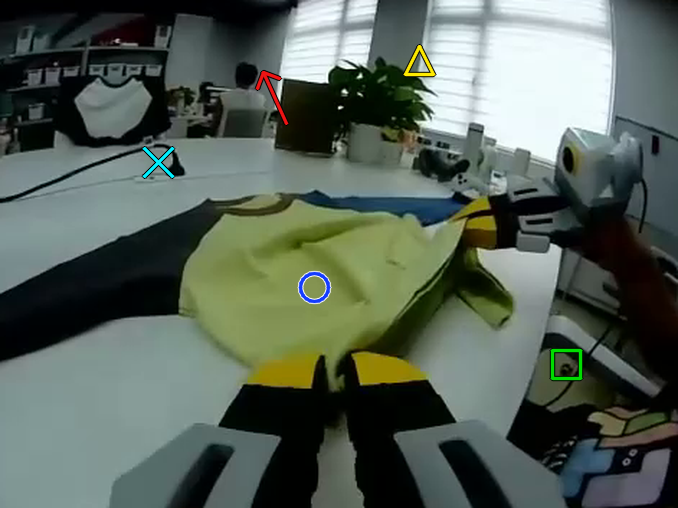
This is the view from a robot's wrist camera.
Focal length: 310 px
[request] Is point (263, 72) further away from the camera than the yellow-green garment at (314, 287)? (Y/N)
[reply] Y
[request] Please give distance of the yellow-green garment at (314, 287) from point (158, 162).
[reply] My estimate is 0.56 meters.
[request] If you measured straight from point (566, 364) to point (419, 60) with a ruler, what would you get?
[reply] ~2.65 meters
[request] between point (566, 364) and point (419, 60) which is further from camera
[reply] Looks like point (419, 60).
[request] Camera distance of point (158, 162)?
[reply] I'd estimate 0.58 meters.
